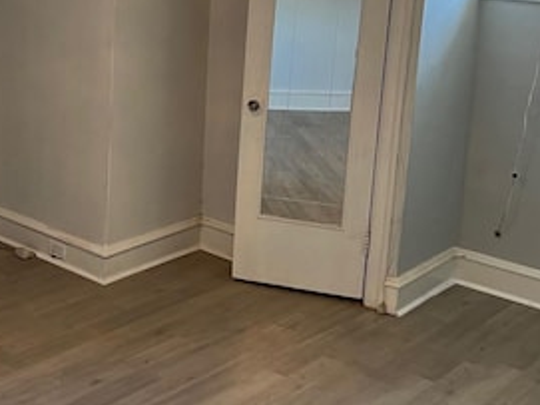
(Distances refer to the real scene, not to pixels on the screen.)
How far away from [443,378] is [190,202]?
1633 mm

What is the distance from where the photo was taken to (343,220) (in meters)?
4.53

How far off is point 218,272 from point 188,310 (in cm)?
49

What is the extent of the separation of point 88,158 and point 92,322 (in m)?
0.81

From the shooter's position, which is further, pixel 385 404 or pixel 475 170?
pixel 475 170

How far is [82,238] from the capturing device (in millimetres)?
4656

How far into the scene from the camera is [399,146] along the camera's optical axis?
4379 mm

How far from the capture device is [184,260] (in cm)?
496

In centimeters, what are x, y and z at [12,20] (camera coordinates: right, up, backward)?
(-127, 90, -465)

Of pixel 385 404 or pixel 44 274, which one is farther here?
pixel 44 274

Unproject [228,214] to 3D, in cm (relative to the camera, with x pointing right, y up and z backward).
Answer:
(-22, -6, -503)

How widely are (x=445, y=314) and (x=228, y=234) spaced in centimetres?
113

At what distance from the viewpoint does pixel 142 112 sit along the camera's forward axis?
459cm

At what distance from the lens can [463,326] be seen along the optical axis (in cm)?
451

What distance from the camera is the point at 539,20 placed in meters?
4.54

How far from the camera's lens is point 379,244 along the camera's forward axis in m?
4.50

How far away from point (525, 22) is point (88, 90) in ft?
6.64

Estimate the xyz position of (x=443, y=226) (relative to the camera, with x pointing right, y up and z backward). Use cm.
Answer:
(82, -11, -484)

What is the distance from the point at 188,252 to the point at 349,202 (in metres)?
0.99

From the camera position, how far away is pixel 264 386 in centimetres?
382
